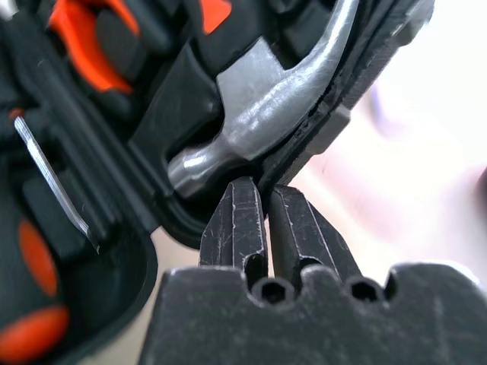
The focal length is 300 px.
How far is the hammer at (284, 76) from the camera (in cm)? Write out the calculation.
Physical size ≈ 8.3 cm
Endpoints: (169, 179), (355, 14)
Apparent size = √((355 − 169)² + (179 − 14)²) = 249 px
Distance from the camera = focal length × physical size / apparent size = 300 × 8.3 / 249 = 10.0 cm
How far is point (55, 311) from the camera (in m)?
0.112
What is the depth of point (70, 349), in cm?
11.4
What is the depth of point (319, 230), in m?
0.071
